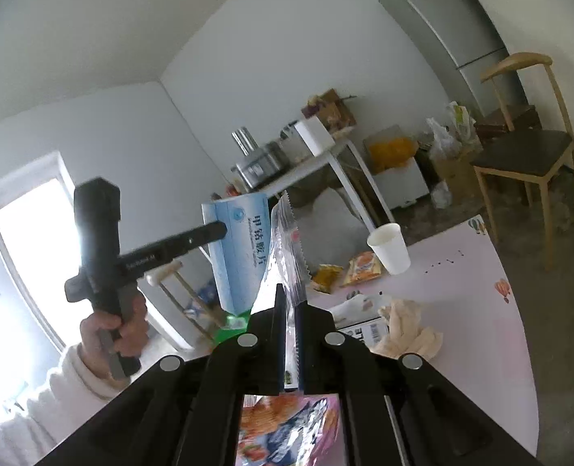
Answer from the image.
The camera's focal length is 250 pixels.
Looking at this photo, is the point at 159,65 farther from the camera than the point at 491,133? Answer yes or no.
yes
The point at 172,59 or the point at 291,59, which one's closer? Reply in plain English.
Of the point at 172,59 and the point at 291,59, the one nearer the lens is the point at 291,59.
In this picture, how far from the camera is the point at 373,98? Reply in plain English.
In camera coordinates, the point at 373,98 has a depth of 192 centimetres.
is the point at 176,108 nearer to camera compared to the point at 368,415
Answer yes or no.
no
